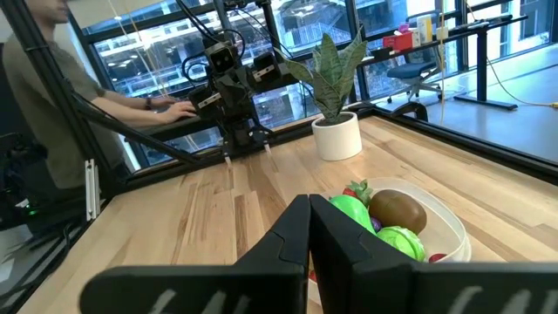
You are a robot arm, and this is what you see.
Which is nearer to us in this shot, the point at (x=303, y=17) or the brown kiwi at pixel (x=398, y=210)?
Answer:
The brown kiwi at pixel (x=398, y=210)
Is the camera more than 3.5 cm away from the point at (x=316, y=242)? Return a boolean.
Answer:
True
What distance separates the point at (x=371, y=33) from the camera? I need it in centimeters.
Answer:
About 384.3 cm
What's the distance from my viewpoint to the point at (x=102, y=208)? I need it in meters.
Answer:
About 0.667 m
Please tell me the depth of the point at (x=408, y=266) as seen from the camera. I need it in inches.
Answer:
About 1.4 in
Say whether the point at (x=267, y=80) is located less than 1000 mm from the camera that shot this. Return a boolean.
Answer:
True
